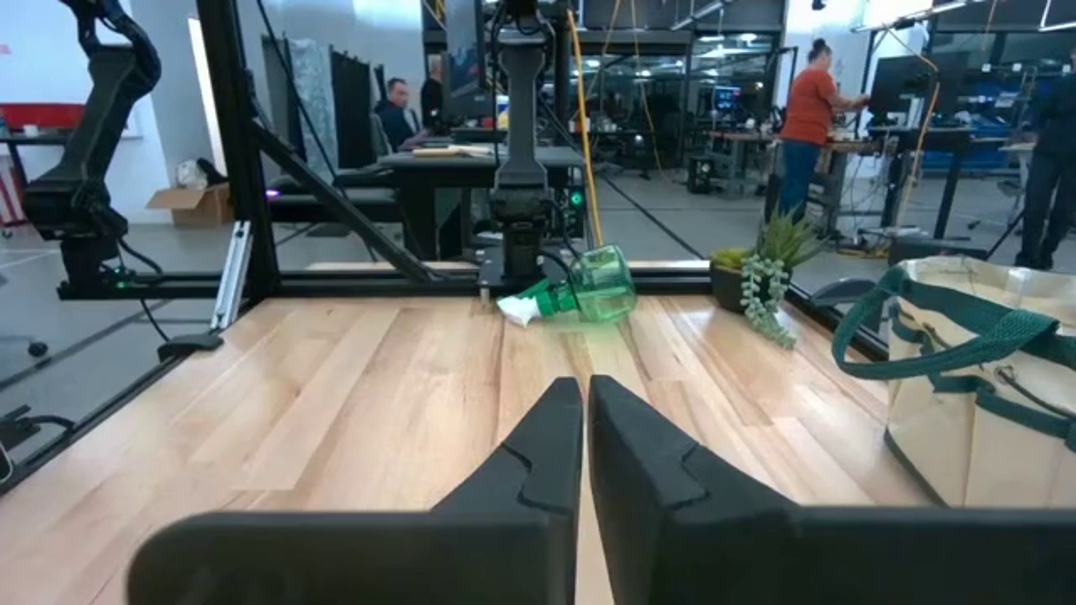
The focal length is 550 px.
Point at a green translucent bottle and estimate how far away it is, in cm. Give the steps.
Location: (596, 293)
Edge pixels: (539, 306), (630, 276)
Size in the image = √((630 − 539)² + (306 − 276)²) = 96 px
True size ≈ 12.0 cm
Depth = focal length × true size / size in the image = 550 × 12.0 / 96 = 68.8 cm
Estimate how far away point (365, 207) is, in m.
1.208
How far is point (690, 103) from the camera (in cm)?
551.6
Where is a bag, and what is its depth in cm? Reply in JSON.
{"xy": [977, 370], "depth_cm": 29.3}
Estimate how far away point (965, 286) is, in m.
0.375
